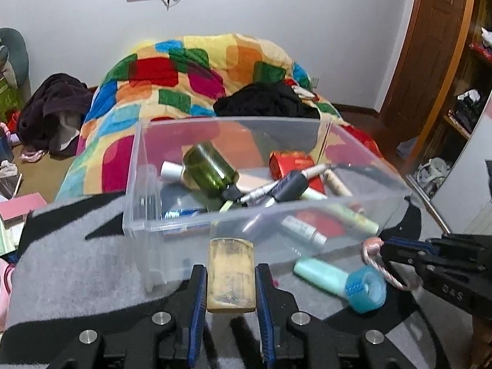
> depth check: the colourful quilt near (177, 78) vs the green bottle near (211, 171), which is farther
The colourful quilt is the more distant one.
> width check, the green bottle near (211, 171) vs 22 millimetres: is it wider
yep
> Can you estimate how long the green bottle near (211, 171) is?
I make the green bottle near (211, 171) about 3 inches.
